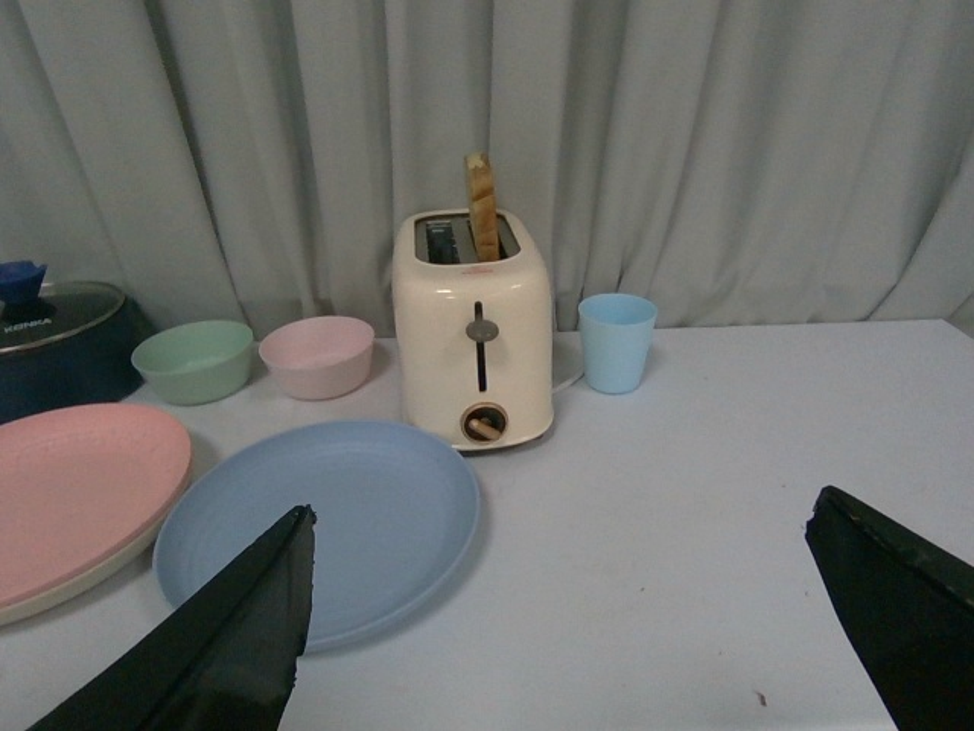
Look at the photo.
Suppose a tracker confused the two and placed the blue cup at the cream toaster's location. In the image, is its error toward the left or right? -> Left.
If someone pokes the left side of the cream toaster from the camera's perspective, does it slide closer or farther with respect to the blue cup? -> Closer.
